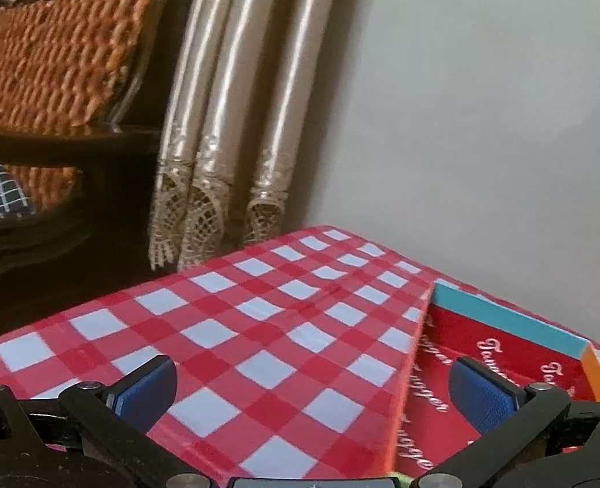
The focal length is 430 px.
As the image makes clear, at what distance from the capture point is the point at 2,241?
0.54m

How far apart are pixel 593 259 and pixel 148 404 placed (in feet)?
1.89

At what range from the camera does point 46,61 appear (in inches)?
30.50

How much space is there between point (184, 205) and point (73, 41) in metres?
0.48

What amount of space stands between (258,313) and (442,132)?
1.257ft

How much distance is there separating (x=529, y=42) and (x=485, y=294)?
35.2 cm

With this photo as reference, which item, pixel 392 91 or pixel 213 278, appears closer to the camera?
pixel 213 278

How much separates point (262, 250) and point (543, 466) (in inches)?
16.94

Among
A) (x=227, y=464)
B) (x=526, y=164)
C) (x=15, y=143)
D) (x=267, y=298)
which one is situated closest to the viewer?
(x=227, y=464)

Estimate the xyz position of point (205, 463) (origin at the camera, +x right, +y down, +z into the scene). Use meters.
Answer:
(-0.050, 0.112, 0.197)

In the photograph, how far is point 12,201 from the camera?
67.1 centimetres

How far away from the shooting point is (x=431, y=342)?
363mm

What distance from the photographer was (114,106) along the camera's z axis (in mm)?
656

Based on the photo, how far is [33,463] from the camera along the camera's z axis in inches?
2.25

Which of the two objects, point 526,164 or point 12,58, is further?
point 12,58

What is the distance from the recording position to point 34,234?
0.59 metres

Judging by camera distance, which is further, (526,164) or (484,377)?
(526,164)

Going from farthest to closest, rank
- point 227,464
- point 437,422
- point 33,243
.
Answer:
1. point 33,243
2. point 437,422
3. point 227,464

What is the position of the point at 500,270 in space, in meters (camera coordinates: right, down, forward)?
(0.280, 0.035, 0.555)

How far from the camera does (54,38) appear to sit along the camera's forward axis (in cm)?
77.8

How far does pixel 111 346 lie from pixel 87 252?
1.487 ft

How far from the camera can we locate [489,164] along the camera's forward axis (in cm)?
54.1

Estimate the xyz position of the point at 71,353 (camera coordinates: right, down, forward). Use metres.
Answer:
(-0.147, 0.069, 0.242)
